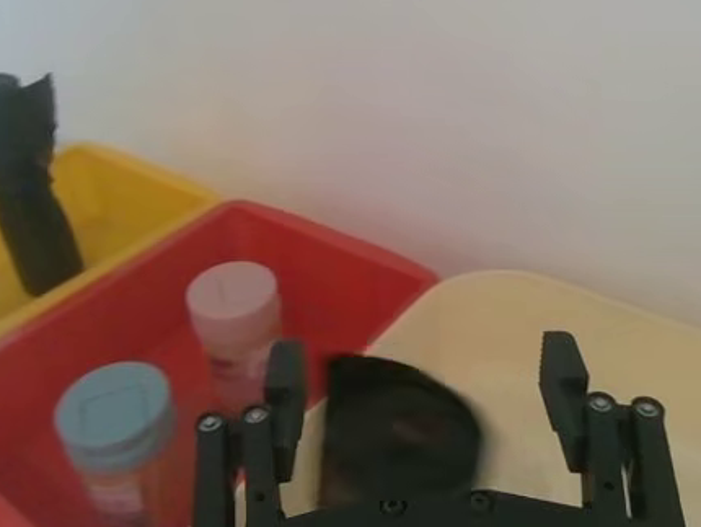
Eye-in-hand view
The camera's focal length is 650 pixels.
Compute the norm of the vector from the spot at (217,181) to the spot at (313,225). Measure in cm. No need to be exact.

The estimated distance from the spot at (313,225) to the spot at (217,181) is 17cm.

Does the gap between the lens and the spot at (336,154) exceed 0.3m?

Yes

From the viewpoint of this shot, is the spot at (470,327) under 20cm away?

No

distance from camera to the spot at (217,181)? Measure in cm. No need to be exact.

The distance between the lens and the spot at (217,181) is 58cm.

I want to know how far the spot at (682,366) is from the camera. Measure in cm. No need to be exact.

The estimated depth of the spot at (682,366) from the camera is 34cm.

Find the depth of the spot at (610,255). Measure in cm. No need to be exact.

From the viewpoint of this photo, the spot at (610,255) is 38cm away.

